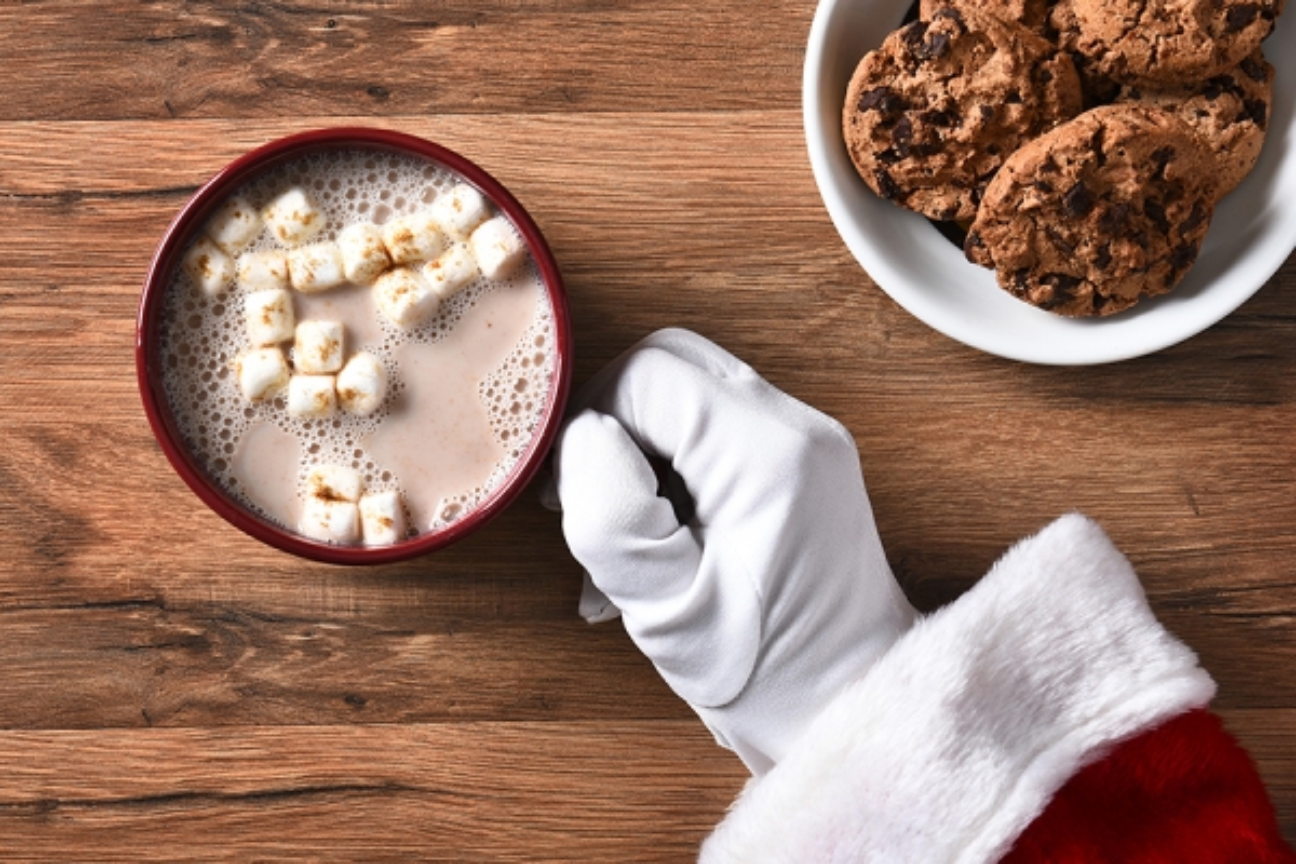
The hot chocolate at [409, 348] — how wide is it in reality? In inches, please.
4.3 in or so.
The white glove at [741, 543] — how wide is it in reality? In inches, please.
4.6 in or so.
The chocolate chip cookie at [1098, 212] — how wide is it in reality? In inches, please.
2.8 in or so.
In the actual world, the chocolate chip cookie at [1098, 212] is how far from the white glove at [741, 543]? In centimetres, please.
I get 13.5 cm.
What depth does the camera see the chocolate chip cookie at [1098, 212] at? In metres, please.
0.475 m from the camera.
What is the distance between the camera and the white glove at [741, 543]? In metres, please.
It's roughly 0.505 m from the lens.
